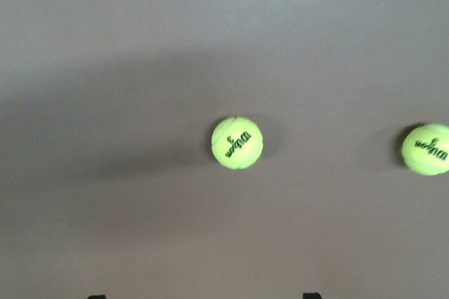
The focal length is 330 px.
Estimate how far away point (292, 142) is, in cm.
47.4
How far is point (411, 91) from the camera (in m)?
0.444
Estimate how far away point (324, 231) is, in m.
0.539
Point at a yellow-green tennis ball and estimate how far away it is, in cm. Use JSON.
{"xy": [432, 149], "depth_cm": 42.1}
